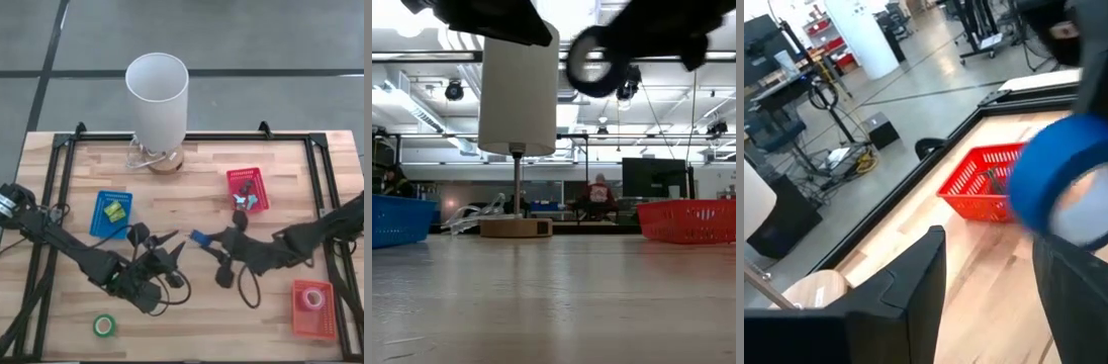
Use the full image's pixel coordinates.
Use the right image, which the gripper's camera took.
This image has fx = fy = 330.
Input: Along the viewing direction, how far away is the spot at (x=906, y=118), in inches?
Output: Somewhere near 143 inches.
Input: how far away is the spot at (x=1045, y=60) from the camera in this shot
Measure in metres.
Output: The camera is 3.16 metres from the spot at (x=1045, y=60).
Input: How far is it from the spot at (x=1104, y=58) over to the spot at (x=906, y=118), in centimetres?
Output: About 358 centimetres, straight-line.
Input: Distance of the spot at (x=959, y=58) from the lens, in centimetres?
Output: Its depth is about 463 centimetres.
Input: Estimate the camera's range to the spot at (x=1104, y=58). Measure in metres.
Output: Roughly 0.14 metres from the viewpoint.
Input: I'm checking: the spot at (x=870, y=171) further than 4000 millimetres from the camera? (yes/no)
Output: no
